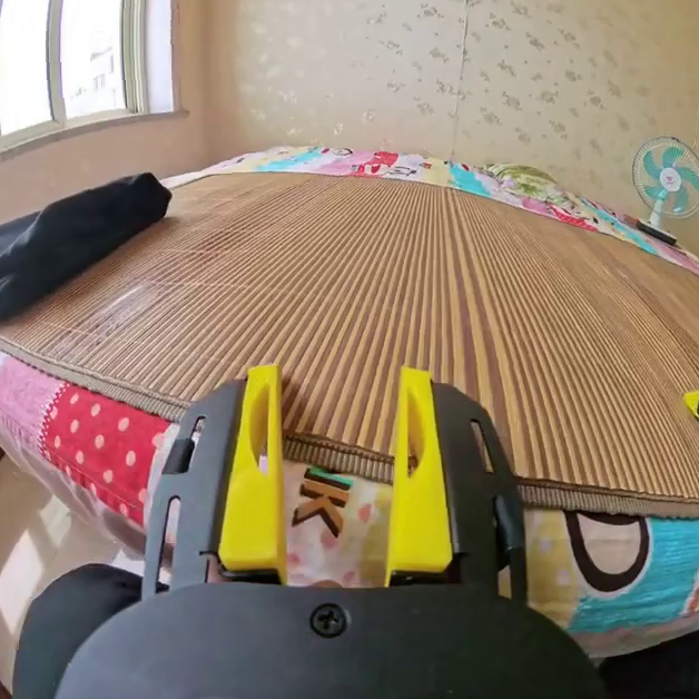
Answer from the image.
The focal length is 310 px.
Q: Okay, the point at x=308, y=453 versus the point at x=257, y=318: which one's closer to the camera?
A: the point at x=308, y=453
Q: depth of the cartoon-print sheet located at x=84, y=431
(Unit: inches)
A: about 7.1 in
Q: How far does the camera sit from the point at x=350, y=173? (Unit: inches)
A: about 36.7 in
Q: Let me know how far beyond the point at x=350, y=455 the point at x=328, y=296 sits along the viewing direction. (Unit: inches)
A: about 5.2 in
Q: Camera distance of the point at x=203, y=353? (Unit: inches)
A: about 9.0 in
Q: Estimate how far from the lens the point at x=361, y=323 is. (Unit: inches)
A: about 10.5 in
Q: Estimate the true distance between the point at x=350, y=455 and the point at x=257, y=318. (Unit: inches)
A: about 6.1 in
